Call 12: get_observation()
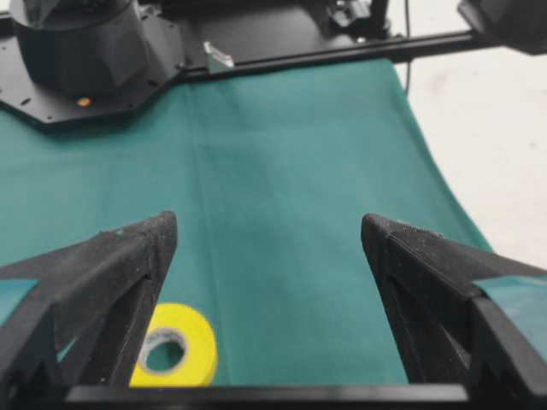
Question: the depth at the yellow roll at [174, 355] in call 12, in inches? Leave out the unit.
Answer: 16.0

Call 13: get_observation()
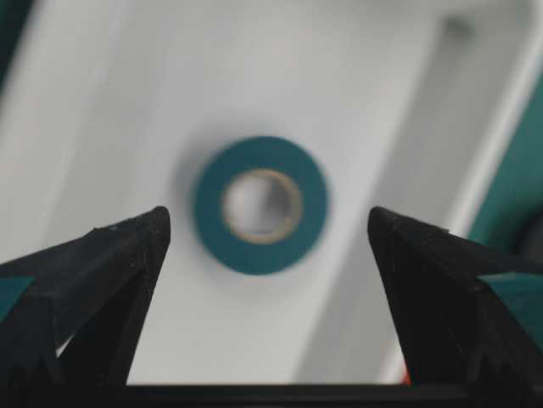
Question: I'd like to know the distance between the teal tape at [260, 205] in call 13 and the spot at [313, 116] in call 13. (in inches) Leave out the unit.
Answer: 2.2

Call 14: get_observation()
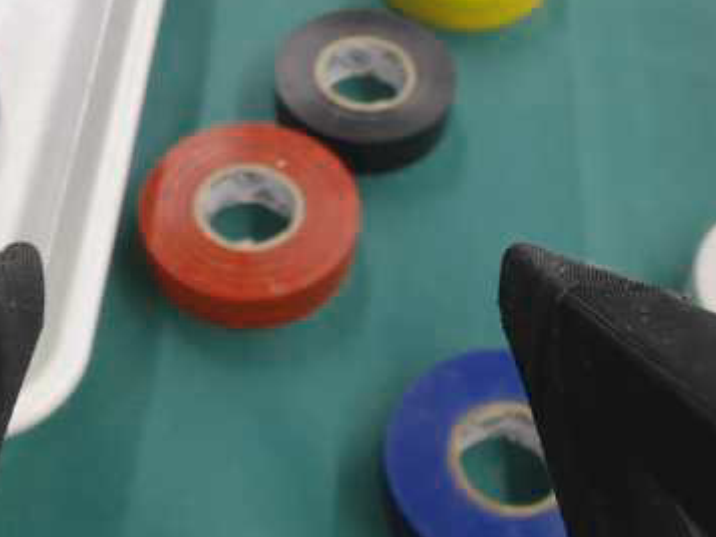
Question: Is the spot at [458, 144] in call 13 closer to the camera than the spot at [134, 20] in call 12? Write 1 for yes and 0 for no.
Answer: 1

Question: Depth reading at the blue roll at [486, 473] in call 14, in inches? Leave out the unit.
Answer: 15.7

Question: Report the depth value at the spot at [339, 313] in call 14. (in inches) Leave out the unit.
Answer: 16.9

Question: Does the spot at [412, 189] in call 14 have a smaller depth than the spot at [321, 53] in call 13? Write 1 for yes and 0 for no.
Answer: 0

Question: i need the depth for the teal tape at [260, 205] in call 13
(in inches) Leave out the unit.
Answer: 11.5

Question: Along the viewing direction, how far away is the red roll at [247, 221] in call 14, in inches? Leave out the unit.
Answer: 17.5

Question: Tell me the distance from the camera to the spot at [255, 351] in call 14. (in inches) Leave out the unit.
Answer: 16.4

